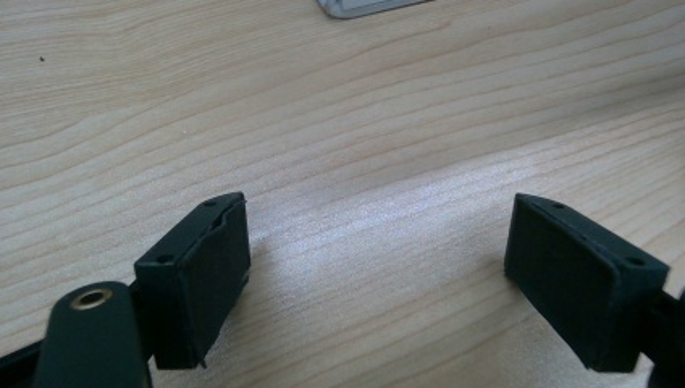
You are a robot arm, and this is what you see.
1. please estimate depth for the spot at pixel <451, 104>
13.5 cm
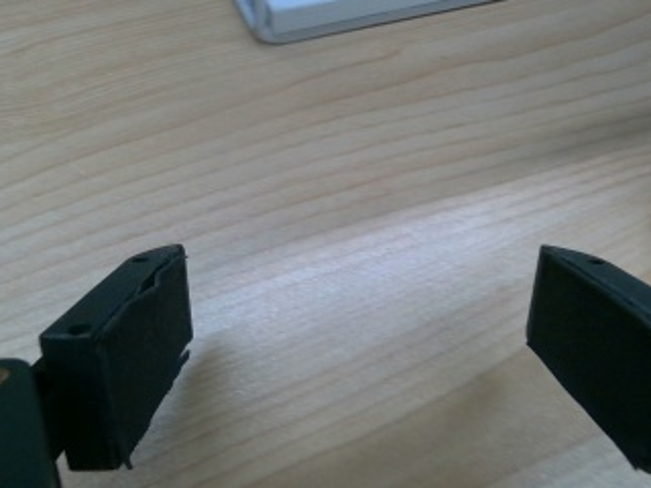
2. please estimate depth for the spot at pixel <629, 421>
6.9 cm
